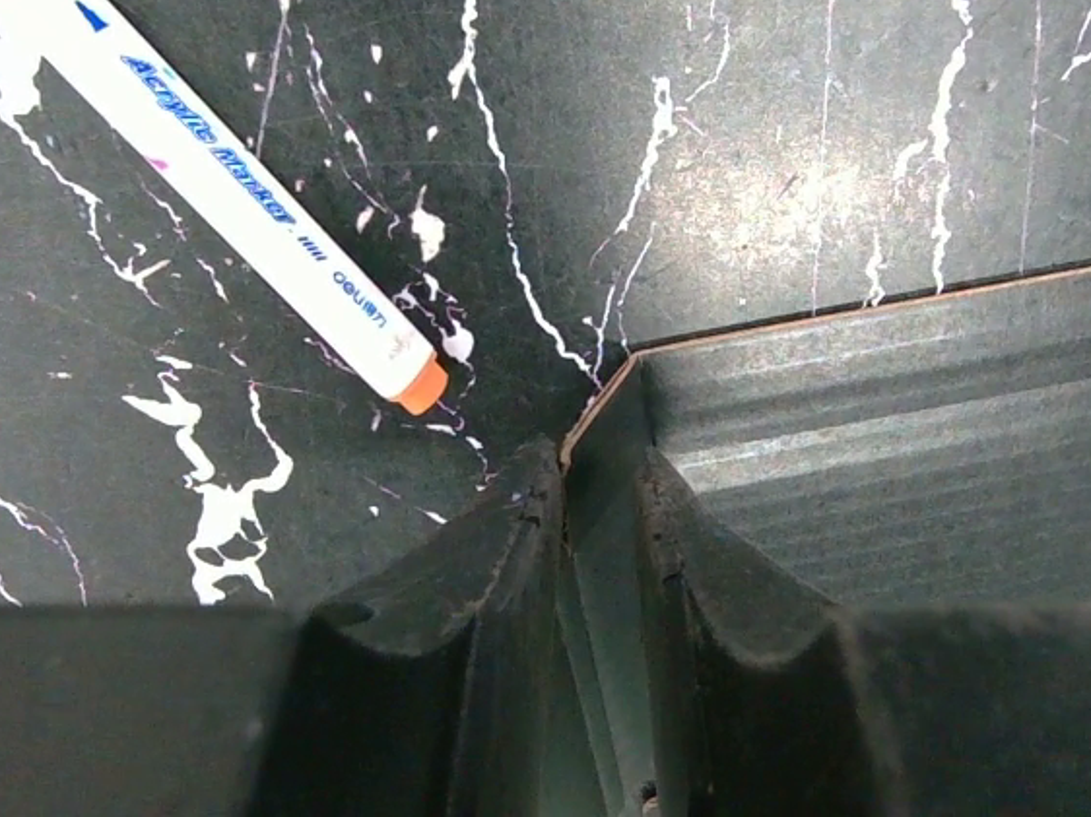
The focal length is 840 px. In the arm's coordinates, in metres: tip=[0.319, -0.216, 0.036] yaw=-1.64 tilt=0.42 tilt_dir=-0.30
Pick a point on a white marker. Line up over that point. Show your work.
White marker: pixel (55, 12)
Where the gripper would land: (587, 417)
Error right in the image ≈ -0.077 m
Error up in the image ≈ 0.074 m
Image right, in the arm's axes = (cos(yaw), sin(yaw)) = (cos(-1.64), sin(-1.64)) = (-0.069, -0.998)
Image up, in the arm's axes = (-sin(yaw), cos(yaw)) = (0.998, -0.069)
Move = error right × image right + error up × image up = -0.077 × (-0.069, -0.998) + 0.074 × (0.998, -0.069) = (0.079, 0.072) m
Target = tip + move = (0.319, -0.216) + (0.079, 0.072) = (0.398, -0.144) m
Length of the move = √(0.079² + 0.072²) = 0.107 m
Lined up already (within 0.02 m)? 0.107 ≥ 0.02, so no
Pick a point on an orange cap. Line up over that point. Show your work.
Orange cap: pixel (420, 394)
Where the gripper would land: (587, 417)
Error right in the image ≈ -0.031 m
Error up in the image ≈ 0.008 m
Image right, in the arm's axes = (cos(yaw), sin(yaw)) = (cos(-1.64), sin(-1.64)) = (-0.069, -0.998)
Image up, in the arm's axes = (-sin(yaw), cos(yaw)) = (0.998, -0.069)
Move = error right × image right + error up × image up = -0.031 × (-0.069, -0.998) + 0.008 × (0.998, -0.069) = (0.010, 0.030) m
Target = tip + move = (0.319, -0.216) + (0.010, 0.030) = (0.329, -0.186) m
Length of the move = √(0.010² + 0.030²) = 0.032 m
Lined up already (within 0.02 m)? 0.032 ≥ 0.02, so no
